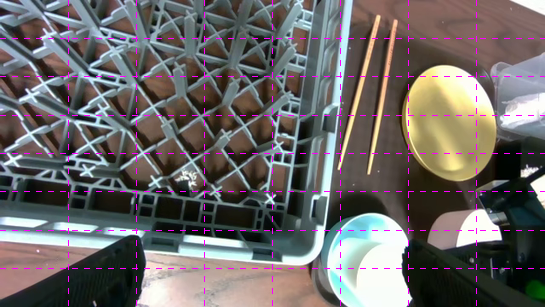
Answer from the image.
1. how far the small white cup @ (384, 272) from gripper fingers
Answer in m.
0.251
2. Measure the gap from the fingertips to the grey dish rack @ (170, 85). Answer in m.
0.296
